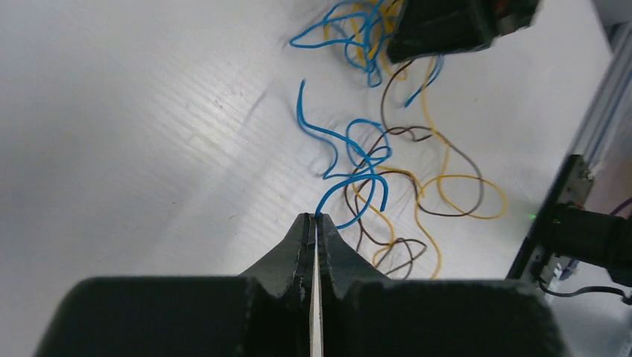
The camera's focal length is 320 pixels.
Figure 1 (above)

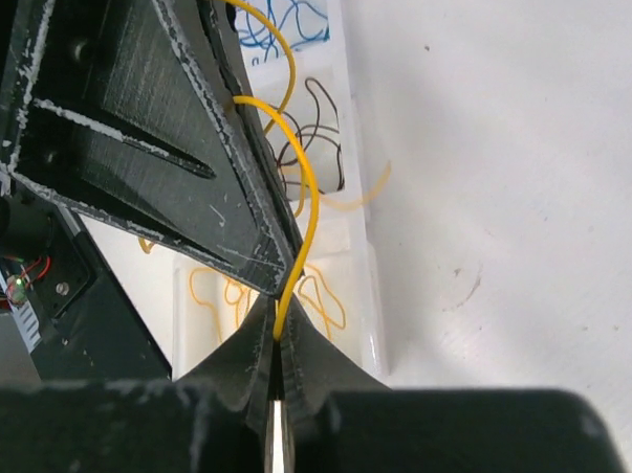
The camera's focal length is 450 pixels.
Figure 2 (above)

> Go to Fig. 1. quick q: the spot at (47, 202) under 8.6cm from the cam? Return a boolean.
False
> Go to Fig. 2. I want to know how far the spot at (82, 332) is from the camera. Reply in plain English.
Close to 44.2cm.
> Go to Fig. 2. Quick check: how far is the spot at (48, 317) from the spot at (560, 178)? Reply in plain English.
Estimated: 49.5cm.
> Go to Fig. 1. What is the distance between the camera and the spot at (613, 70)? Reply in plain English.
Estimated at 44.8cm.
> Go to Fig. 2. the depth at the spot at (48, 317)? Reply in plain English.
Its depth is about 45.8cm.
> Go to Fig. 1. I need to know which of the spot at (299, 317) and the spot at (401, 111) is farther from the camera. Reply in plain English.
The spot at (401, 111) is further away.
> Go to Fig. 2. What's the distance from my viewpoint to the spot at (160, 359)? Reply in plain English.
It's 40.6cm away.
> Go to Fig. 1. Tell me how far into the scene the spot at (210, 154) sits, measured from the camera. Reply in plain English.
20.4cm or so.
